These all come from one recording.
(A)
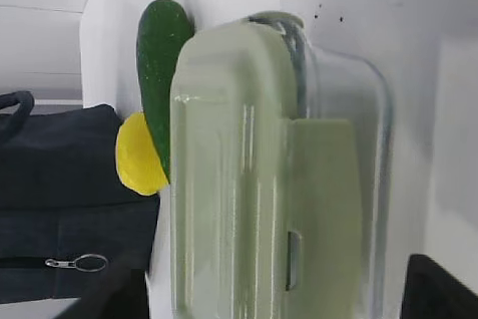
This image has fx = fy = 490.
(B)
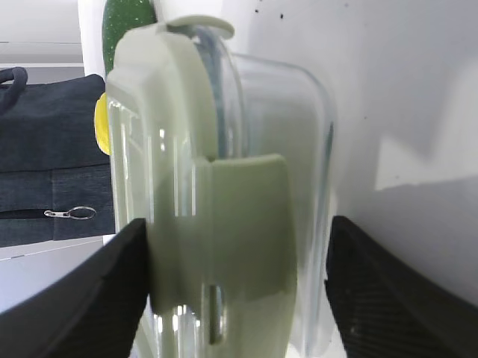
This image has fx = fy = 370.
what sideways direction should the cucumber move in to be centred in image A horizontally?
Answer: Right.
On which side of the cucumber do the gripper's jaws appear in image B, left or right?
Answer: Right.
